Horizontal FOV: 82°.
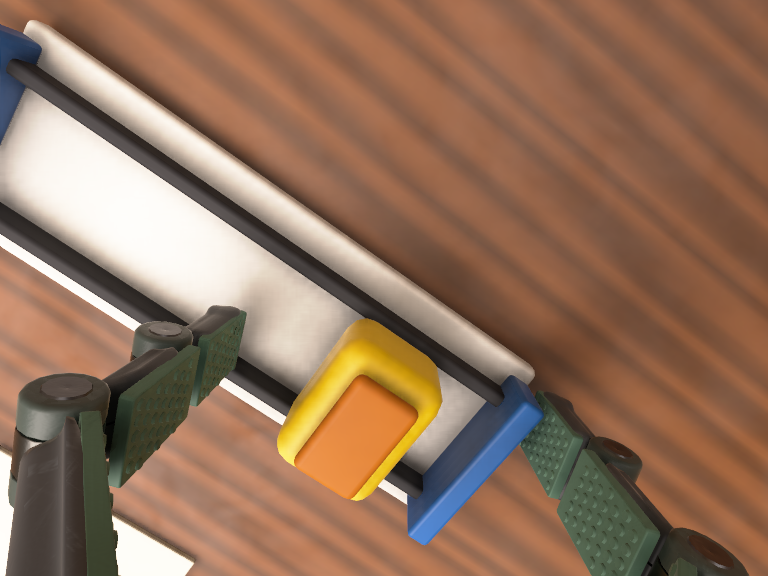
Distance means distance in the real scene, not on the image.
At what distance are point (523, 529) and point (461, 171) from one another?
0.564 feet

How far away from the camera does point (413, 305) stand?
178 mm

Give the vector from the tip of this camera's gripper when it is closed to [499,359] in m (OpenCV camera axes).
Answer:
(0.047, -0.008, 0.016)

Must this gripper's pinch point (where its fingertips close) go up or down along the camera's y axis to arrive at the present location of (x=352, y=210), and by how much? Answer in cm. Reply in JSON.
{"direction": "up", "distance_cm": 6.9}

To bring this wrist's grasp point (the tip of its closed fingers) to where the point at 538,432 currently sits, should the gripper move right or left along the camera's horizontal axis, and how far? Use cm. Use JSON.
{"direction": "right", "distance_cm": 5.7}

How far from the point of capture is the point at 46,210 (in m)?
0.174

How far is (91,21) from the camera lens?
6.54 inches

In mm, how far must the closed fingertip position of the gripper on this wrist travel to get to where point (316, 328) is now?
39

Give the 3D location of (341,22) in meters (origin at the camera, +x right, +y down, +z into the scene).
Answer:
(-0.016, -0.098, 0.163)

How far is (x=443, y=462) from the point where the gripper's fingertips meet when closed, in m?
0.047

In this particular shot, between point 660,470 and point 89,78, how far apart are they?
0.288m

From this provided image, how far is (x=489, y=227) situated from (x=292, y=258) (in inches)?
3.13

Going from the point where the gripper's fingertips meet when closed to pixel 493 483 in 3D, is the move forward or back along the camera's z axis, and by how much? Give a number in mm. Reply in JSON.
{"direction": "forward", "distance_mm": 42}

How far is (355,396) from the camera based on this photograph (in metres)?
0.135

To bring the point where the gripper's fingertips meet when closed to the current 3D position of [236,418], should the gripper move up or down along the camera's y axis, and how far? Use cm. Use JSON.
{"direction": "down", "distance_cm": 2.3}

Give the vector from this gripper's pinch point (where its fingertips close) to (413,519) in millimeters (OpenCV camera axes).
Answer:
(11, 56, 12)

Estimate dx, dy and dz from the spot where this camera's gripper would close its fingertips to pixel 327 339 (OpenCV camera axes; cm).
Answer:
(-2.4, -1.7, 1.7)

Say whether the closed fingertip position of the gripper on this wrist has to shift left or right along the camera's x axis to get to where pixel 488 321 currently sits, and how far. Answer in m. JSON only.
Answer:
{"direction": "right", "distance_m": 0.044}

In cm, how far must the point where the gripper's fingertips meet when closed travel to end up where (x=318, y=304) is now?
4.4

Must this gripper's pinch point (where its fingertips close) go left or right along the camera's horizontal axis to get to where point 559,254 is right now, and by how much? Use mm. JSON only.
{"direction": "right", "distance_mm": 71}
